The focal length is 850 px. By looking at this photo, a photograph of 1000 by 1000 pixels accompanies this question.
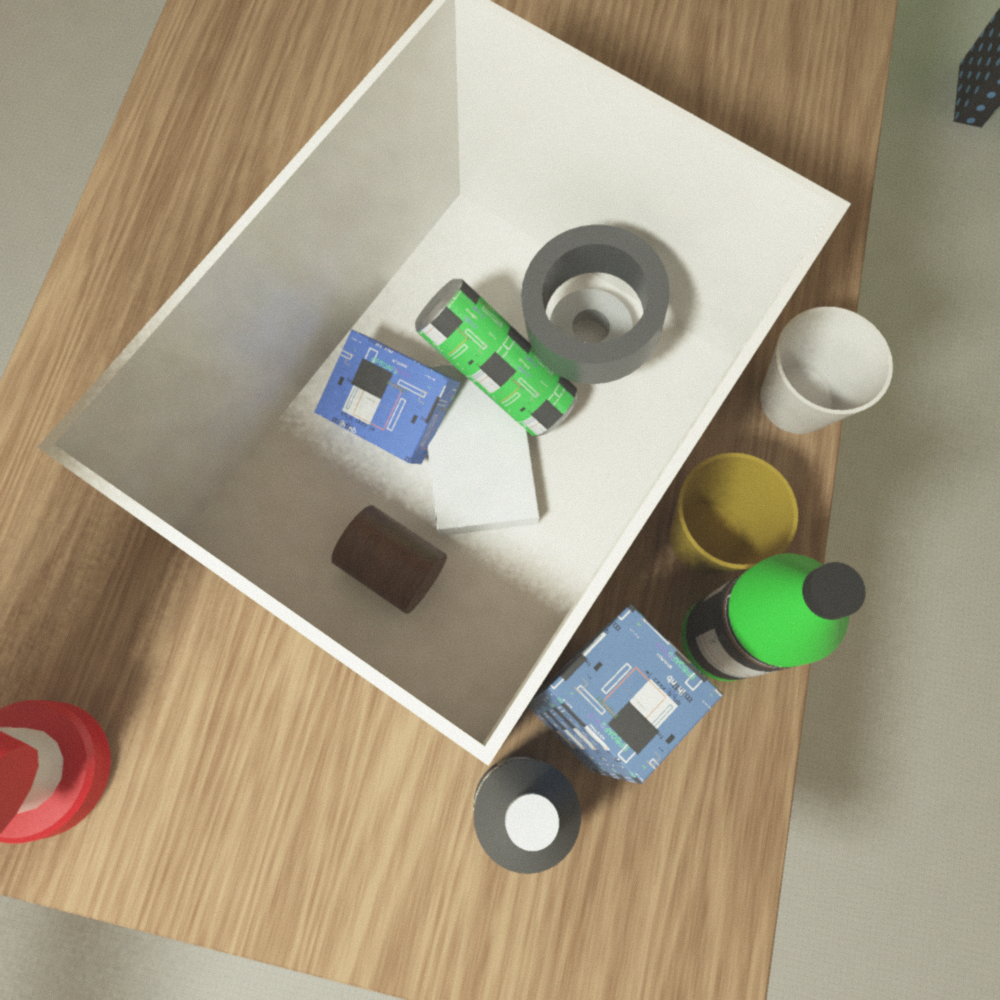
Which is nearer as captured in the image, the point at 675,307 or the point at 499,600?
the point at 499,600

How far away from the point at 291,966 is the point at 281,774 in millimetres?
130

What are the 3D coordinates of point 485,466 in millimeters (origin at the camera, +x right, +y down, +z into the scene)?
(-12, -27, 675)

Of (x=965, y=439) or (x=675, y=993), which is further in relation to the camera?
(x=965, y=439)

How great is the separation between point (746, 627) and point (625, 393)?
10.54 inches

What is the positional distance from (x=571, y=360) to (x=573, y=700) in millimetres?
256

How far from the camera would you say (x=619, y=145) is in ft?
1.949

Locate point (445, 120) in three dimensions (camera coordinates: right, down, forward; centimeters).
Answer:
(-4.2, -29.5, 66.0)

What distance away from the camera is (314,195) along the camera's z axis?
0.556 meters

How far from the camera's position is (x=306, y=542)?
0.678 m

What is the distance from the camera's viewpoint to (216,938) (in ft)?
1.969

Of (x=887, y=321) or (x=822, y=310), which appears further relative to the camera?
(x=887, y=321)

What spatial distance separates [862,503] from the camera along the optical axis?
5.183ft

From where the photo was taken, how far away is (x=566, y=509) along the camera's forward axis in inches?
27.22

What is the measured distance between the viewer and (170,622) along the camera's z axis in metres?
0.660

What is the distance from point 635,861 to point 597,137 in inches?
20.59

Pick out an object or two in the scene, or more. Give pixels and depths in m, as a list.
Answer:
- bottle [772, 617]: 0.500 m

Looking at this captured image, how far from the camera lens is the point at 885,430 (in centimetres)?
162.2
